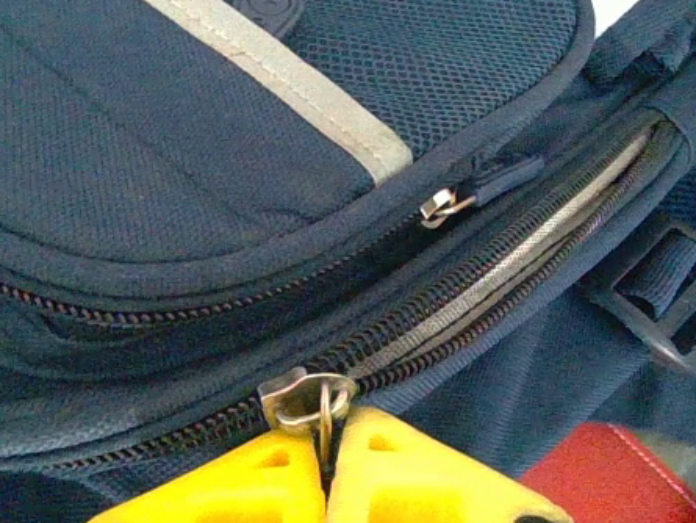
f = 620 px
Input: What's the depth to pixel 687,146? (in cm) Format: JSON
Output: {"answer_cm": 15.5}
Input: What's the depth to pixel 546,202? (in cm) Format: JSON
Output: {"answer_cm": 13.1}
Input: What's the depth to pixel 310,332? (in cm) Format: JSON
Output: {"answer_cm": 10.6}
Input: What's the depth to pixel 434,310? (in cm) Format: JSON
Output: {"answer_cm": 11.2}
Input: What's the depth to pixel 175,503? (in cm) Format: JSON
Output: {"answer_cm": 6.9}
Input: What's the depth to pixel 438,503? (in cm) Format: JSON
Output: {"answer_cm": 7.4}
